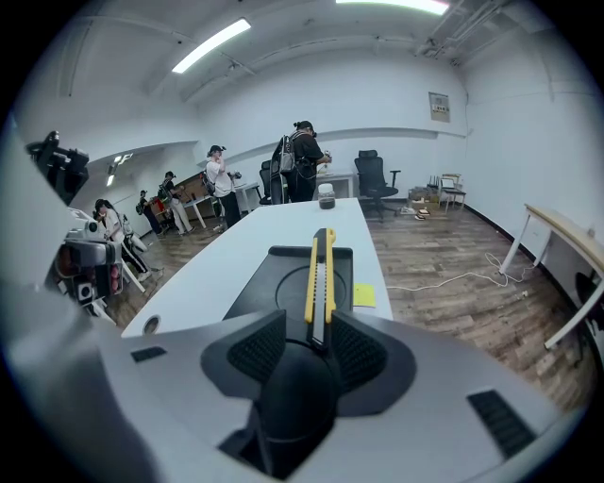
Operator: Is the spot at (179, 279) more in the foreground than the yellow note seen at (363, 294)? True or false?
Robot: false
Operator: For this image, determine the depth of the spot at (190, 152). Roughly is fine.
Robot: 259 cm
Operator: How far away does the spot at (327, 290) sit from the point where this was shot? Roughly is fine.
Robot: 14 cm
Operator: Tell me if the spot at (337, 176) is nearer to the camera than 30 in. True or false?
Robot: false
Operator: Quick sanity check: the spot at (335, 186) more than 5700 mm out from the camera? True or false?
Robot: false
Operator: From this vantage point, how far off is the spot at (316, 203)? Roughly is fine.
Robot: 73 cm
